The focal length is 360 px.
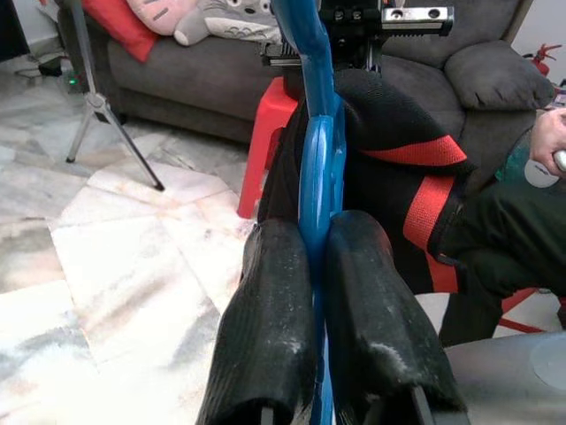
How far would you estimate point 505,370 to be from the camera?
28.8cm

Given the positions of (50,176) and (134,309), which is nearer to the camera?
(134,309)

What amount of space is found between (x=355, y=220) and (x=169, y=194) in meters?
1.310

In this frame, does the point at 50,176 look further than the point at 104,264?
Yes

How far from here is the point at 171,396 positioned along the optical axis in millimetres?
818

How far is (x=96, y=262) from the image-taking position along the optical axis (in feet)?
3.425

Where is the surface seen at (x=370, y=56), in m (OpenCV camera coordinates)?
(0.052, -0.098, 0.221)

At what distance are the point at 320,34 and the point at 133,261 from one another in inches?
43.85

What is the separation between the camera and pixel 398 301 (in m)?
0.063

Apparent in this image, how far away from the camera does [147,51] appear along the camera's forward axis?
4.404 feet

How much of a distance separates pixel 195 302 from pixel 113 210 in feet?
1.547

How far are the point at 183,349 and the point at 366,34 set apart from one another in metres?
0.886

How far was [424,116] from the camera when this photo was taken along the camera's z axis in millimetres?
132

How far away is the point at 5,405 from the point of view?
748 millimetres

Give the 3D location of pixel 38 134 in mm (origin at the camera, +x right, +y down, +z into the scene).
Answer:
(-1042, -332, 1472)

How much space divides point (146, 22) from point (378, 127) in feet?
4.668

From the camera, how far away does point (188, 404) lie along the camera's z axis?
0.813m

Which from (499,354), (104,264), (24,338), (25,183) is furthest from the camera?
(25,183)

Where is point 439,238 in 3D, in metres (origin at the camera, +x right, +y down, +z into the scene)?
(0.065, 0.011, 0.150)

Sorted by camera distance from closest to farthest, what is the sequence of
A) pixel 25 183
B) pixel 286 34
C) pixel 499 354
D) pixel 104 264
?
pixel 286 34, pixel 499 354, pixel 104 264, pixel 25 183

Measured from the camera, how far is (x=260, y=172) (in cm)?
120.9

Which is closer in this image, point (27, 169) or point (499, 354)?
point (499, 354)

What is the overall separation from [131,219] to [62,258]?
9.26 inches
